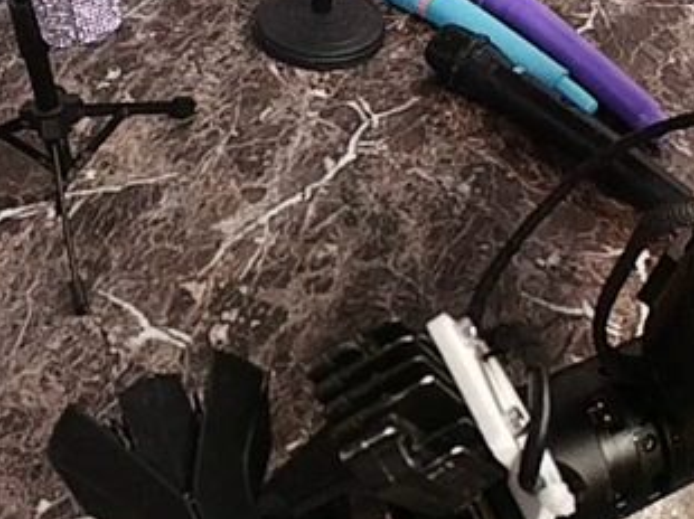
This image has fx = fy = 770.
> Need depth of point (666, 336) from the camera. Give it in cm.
20.1 cm
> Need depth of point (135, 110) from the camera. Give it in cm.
50.8 cm
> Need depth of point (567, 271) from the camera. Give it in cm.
49.8 cm
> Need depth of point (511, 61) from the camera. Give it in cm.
57.1 cm
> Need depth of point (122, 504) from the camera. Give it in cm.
15.2 cm
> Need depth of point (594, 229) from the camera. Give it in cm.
52.4 cm
